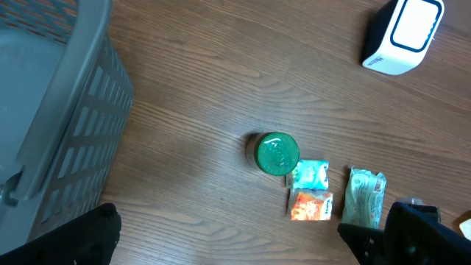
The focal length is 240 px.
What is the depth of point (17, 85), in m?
0.353
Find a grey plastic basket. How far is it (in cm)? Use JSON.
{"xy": [66, 85], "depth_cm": 13.3}
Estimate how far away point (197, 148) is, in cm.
41.9
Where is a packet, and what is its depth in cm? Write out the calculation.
Location: (310, 205)
Endpoints: (289, 204), (331, 206)
Size in the image = √((331 − 289)² + (206 − 204)²) = 42 px
True size ≈ 7.4 cm
Distance = focal length × true size / size in the image = 240 × 7.4 / 42 = 42.3 cm
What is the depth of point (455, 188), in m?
0.500
